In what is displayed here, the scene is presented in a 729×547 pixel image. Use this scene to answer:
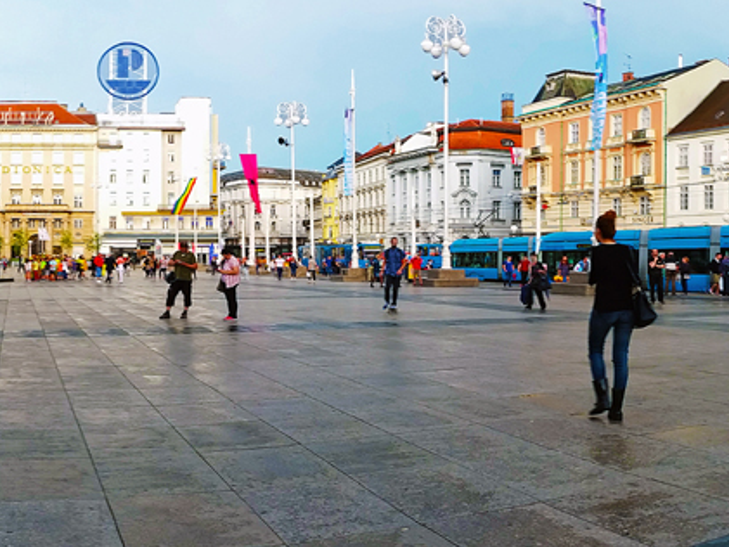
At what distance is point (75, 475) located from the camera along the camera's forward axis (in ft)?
18.0

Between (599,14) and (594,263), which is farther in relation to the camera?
(599,14)

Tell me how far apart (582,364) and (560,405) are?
3.22m

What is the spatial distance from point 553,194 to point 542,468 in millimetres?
70419

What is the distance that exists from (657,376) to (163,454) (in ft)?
19.7

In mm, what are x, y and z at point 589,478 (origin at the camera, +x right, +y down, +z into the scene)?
(1349, 1233, 5558)

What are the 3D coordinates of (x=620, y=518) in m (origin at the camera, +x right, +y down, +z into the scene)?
(1.31, 1.25, 4.73)

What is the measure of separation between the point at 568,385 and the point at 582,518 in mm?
4736

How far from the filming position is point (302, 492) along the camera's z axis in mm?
5167

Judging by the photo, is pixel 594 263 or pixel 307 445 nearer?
pixel 307 445

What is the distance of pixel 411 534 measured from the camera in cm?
445

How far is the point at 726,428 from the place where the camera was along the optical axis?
279 inches

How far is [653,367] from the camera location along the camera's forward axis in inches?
426

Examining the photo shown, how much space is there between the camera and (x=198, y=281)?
49.4 meters

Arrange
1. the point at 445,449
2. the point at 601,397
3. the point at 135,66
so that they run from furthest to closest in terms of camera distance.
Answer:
the point at 135,66 → the point at 601,397 → the point at 445,449

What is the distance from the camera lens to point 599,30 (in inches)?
1151

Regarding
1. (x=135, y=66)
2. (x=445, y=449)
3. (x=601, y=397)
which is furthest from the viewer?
(x=135, y=66)

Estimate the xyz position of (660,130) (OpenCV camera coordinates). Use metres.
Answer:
(20.35, -9.81, 64.78)

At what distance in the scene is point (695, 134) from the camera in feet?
204

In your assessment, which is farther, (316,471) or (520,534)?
(316,471)

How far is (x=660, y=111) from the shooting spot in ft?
212

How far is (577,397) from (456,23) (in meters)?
30.4

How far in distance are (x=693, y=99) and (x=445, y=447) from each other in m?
64.9
